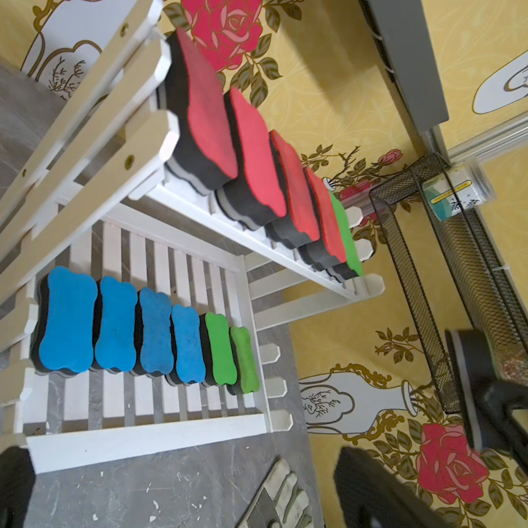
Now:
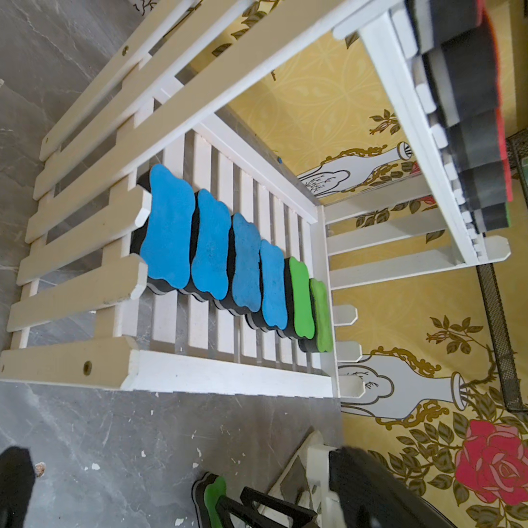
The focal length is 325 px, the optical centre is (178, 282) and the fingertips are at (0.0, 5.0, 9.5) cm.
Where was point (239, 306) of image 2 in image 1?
[151, 372]
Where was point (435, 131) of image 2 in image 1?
[249, 232]
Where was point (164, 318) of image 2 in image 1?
[75, 398]
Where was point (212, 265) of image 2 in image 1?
[117, 342]
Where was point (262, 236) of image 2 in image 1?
[179, 297]
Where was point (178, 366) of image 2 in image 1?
[86, 441]
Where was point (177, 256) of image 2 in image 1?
[79, 343]
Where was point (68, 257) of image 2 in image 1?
out of view
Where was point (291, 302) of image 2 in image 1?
[208, 355]
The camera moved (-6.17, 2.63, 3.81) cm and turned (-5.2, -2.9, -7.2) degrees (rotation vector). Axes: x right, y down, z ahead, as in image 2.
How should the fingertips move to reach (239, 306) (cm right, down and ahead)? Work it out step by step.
Same point in image 1: (151, 372)
Lens distortion: small
With the camera's turn undone = (151, 372) rotated by (5.2, 2.9, 7.2) degrees = (159, 338)
Shift in x = 159 − 239 = -80 px
Pixels from centre = 159 − 178 = -19 px
Depth = (focal length × move right − pixels from centre × move ahead) / shift = (325 × (-6.17) − (-19) × 3.81) / (-80) = (-2005.25 − (-72.39)) / (-80) = -1932.86 / (-80) = 24.2 cm
Right of the camera = (x − centre x) × depth / focal length = (239 − 178) × 24.2 / 325 = 4.5 cm
Down from the camera = (y − centre y) × depth / focal length = (306 − 282) × 24.2 / 325 = 1.8 cm
From the fingertips = (right, down, depth) − fingertips = (4.5, 1.8, 24.2) − (0.0, 5.0, 9.5) = (4.5, -3.2, 14.7) cm
Is that point where the fingertips would close? no
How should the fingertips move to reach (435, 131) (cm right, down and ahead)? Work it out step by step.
Same point in image 1: (249, 232)
Lens distortion: small
With the camera's turn undone = (249, 232) rotated by (5.2, 2.9, 7.2) degrees = (276, 211)
Shift in x = 276 − 435 = -159 px
Pixels from centre = 276 − 178 = 98 px
Depth = (focal length × move right − pixels from centre × move ahead) / shift = (325 × (-6.17) − 98 × 3.81) / (-159) = (-2005.25 − 373.38) / (-159) = -2378.63 / (-159) = 15.0 cm
Right of the camera ≈ 11.9 cm
Down from the camera ≈ -6.6 cm
From the fingertips = (right, down, depth) − fingertips = (11.9, -6.6, 15.0) − (0.0, 5.0, 9.5) = (11.9, -11.6, 5.5) cm
Is that point where the fingertips would close? no
